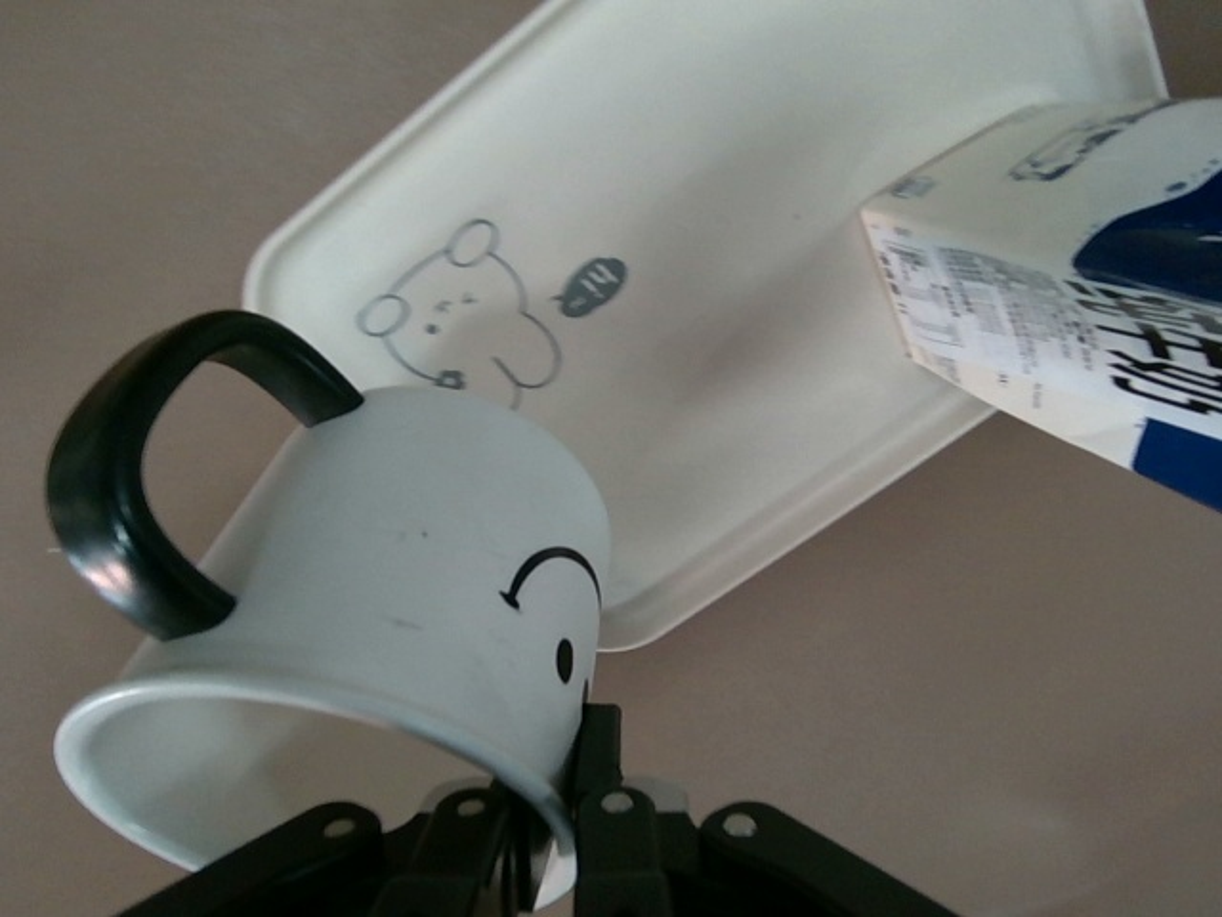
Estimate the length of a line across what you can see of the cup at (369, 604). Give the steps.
Actual size ~ 8.9 cm
Edge pixels: (86, 577), (597, 627)
Size in pixels = sqrt((597 - 86)**2 + (627 - 577)**2) = 513 px
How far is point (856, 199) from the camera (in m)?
0.270
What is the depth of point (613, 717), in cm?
15.5
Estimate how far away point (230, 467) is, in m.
0.282
